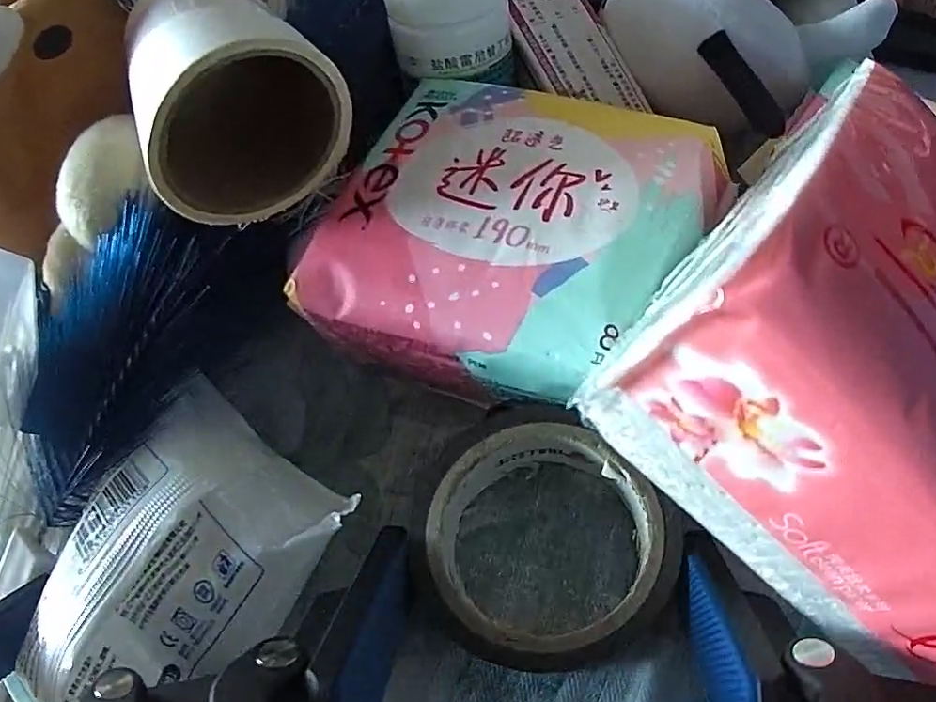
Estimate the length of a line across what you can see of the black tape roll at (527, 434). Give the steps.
Real size ~ 5.4 cm
Edges: (439, 458), (637, 637)
Size in the image = sqrt((637 - 439)**2 + (637 - 458)**2) = 267 px
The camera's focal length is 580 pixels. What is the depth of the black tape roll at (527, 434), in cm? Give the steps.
Distance = focal length * real size / size in the image = 580 * 5.4 / 267 = 11.7 cm
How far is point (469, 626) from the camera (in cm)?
10.6
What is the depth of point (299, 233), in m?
0.127
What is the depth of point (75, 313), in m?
0.115
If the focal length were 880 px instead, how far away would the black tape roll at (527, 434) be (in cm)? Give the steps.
Distance = focal length * real size / size in the image = 880 * 5.4 / 267 = 17.8 cm
